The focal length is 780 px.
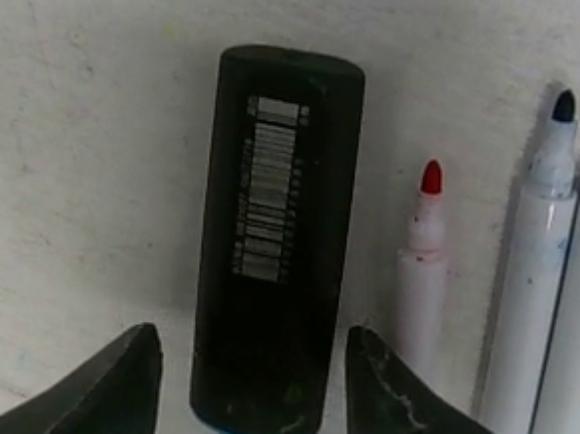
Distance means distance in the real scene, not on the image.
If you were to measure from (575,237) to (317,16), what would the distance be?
0.186ft

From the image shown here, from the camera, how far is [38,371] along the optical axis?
0.177 m

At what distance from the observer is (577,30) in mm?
123

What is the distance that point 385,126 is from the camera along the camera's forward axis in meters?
0.135

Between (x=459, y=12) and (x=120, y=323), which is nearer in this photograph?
(x=459, y=12)

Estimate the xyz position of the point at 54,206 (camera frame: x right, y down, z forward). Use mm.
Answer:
(-47, -2, 156)

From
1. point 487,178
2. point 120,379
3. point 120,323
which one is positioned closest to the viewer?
point 120,379

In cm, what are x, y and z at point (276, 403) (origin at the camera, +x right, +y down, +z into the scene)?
(-0.3, 3.5, 14.3)

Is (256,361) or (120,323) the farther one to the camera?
(120,323)

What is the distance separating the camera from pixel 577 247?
13.2 centimetres

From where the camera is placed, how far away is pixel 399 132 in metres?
0.135

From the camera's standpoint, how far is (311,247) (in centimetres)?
13.2

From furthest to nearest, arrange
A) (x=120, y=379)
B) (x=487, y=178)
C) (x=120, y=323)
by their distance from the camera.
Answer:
(x=120, y=323), (x=487, y=178), (x=120, y=379)

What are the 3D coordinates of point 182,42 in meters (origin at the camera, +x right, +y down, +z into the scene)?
(-0.019, -0.030, 0.136)

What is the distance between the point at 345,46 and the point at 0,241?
0.274 feet

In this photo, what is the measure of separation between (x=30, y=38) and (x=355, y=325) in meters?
0.079

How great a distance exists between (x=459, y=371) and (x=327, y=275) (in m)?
0.040

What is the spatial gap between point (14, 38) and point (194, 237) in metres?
0.049

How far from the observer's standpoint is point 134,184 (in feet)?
0.492

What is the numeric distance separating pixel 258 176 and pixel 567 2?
55 millimetres

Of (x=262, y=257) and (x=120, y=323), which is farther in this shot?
(x=120, y=323)

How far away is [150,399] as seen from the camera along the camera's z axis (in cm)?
14.0

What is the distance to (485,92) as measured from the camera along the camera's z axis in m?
0.130
